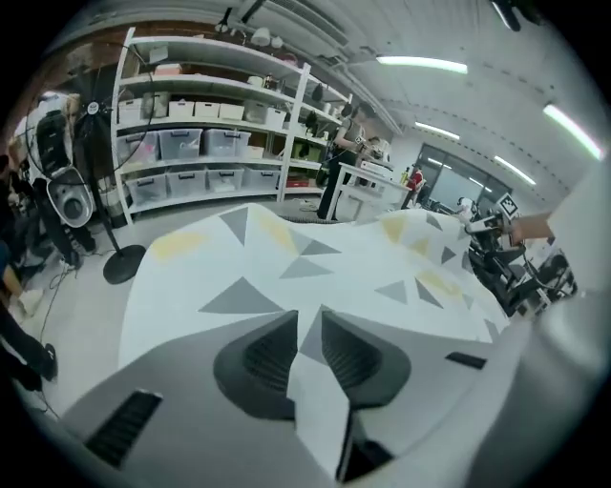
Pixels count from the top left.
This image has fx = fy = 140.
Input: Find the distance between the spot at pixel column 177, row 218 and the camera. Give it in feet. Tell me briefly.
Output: 3.9 feet from the camera.
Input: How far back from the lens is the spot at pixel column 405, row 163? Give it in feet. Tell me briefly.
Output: Estimated at 13.6 feet.
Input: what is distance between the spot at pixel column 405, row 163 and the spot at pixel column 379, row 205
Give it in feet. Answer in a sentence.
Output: My estimate is 15.7 feet.
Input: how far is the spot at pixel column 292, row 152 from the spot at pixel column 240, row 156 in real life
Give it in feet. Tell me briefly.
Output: Just about 3.0 feet.
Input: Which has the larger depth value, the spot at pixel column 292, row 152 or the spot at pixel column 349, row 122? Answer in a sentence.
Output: My answer is the spot at pixel column 292, row 152.
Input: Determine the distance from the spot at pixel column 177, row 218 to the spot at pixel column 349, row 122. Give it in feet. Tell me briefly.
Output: About 6.9 feet, straight-line.
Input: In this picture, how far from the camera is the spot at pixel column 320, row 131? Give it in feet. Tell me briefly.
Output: Somewhere near 7.7 feet.
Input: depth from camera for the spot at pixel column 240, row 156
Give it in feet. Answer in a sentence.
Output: It's roughly 4.7 feet from the lens.
